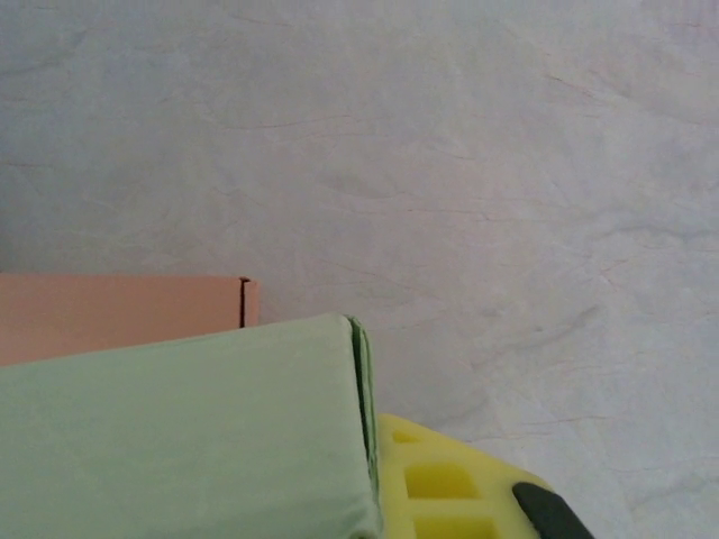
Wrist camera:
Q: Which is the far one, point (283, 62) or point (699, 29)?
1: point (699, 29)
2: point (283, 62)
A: 1
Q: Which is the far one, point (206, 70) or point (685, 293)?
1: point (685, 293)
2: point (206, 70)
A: 1
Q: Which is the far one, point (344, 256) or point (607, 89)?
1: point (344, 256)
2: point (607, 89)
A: 2
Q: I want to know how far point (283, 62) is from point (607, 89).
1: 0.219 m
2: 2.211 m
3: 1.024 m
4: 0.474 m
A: 1
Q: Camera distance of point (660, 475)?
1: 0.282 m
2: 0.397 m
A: 1
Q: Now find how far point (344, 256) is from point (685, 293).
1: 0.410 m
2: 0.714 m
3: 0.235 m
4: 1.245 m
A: 3
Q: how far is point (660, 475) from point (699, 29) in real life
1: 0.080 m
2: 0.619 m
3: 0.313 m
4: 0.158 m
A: 3
